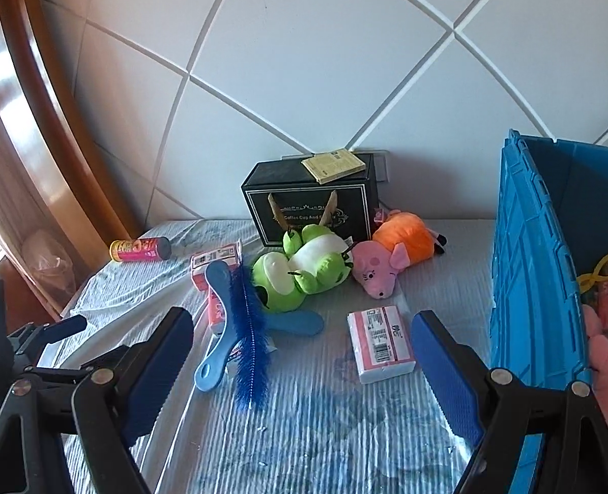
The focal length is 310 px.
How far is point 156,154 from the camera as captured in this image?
83.9 cm

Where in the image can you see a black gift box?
[314, 198]

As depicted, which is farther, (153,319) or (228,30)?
(153,319)

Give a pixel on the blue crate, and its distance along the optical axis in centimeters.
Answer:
[533, 270], 23.3 centimeters

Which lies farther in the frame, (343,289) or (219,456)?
(343,289)

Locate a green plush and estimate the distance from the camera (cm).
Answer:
(300,272), 54.3 cm

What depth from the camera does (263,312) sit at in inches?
22.12

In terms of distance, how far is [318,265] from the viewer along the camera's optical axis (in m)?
0.559

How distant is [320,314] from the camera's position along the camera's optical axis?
601mm

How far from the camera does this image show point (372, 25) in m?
0.474

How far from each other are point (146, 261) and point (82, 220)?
1.247 feet

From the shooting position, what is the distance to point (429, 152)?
626 millimetres

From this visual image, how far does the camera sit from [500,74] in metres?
0.456

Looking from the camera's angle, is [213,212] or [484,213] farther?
[213,212]

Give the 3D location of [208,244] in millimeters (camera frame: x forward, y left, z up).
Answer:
(846, 266, 4)

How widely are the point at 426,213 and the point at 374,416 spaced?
50.4 centimetres

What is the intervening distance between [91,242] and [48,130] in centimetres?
47.7

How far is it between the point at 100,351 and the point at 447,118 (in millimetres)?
955

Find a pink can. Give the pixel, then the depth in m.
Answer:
(139, 250), 0.811 m

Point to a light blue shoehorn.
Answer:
(222,353)

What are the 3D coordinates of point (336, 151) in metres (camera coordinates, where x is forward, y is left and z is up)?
(0.666, -0.072, 0.209)

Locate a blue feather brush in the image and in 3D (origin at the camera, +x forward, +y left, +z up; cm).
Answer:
(249, 342), at (53.0, 9.5, -16.8)

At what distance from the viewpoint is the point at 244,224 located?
883 mm
